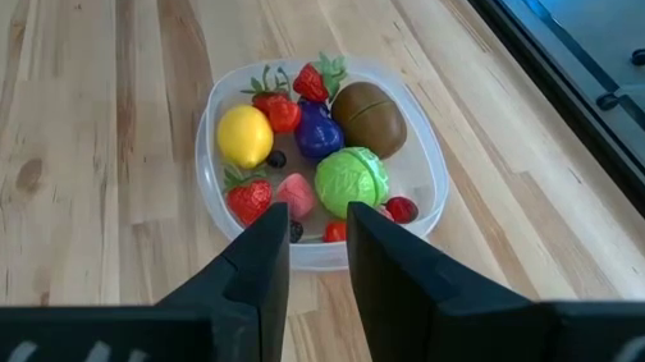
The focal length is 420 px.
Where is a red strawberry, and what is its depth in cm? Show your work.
Position in the image: (309, 85)
Endpoints: (300, 74), (325, 99)
Apparent span = √((325 − 300)² + (99 − 74)²) = 35 px
Real span ≈ 2.9 cm
Depth = focal length × real span / apparent span = 420 × 2.9 / 35 = 34.8 cm
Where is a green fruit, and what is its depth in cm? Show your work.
Position in the image: (351, 174)
Endpoints: (319, 197), (383, 165)
Apparent span = √((383 − 319)² + (197 − 165)²) = 72 px
Real span ≈ 5.1 cm
Depth = focal length × real span / apparent span = 420 × 5.1 / 72 = 29.8 cm
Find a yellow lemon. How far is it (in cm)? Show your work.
Position in the image: (243, 129)
Endpoints: (223, 115), (266, 157)
Apparent span = √((266 − 223)² + (157 − 115)²) = 60 px
Real span ≈ 4.6 cm
Depth = focal length × real span / apparent span = 420 × 4.6 / 60 = 32.2 cm
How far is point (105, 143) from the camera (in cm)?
34.1
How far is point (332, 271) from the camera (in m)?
0.291
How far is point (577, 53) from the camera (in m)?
2.014
